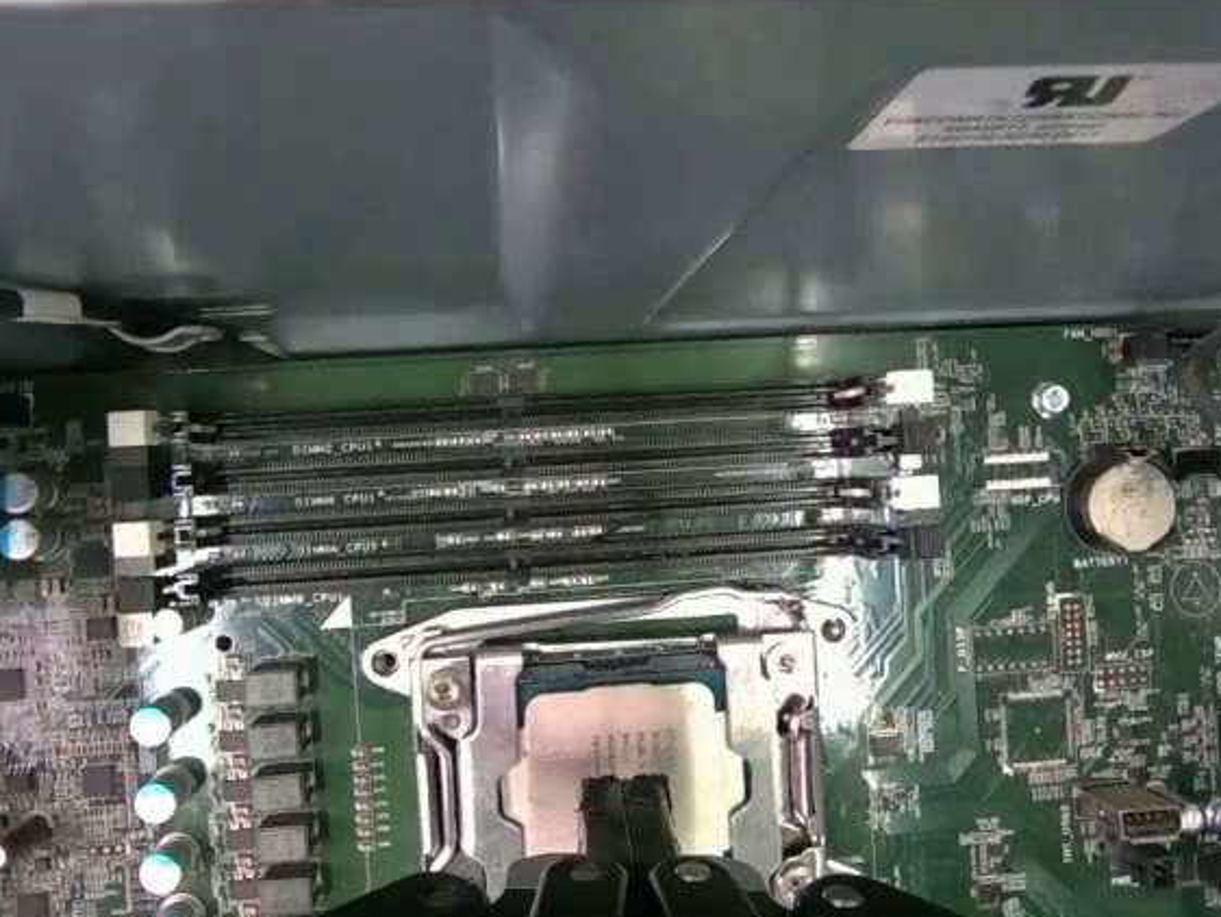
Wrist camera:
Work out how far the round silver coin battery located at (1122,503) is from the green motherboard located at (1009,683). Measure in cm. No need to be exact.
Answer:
Roughly 5 cm.
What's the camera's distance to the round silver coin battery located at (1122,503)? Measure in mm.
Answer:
Looks like 184 mm.
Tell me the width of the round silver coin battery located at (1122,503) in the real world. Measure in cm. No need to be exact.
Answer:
Something like 2 cm.
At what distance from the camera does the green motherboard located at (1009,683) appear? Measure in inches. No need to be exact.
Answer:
About 7 in from the camera.
